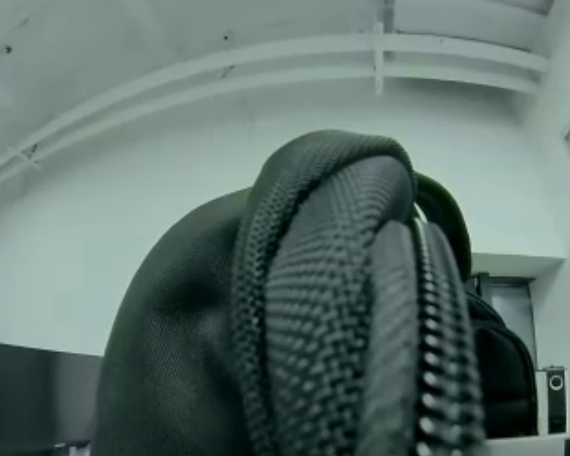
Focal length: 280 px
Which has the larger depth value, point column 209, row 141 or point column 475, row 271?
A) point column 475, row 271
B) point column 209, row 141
B)
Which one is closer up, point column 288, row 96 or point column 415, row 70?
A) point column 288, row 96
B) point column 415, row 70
B)
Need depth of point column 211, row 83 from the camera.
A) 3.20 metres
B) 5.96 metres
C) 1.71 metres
C)
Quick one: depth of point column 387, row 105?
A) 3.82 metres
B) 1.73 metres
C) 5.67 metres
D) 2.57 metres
B)
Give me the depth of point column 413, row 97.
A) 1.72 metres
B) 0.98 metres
A)
